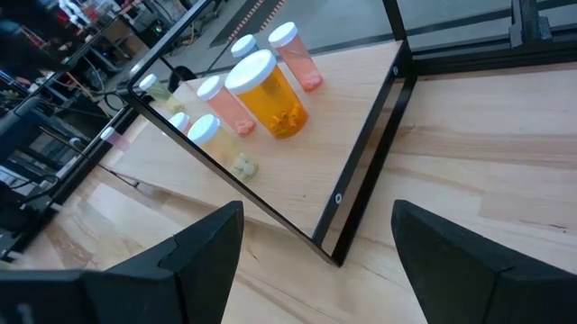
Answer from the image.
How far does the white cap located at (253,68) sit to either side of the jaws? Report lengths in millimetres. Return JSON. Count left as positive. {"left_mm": 35}
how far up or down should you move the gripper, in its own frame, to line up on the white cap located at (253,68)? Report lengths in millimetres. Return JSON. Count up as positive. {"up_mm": 45}
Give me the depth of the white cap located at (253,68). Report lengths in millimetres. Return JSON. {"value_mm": 222}
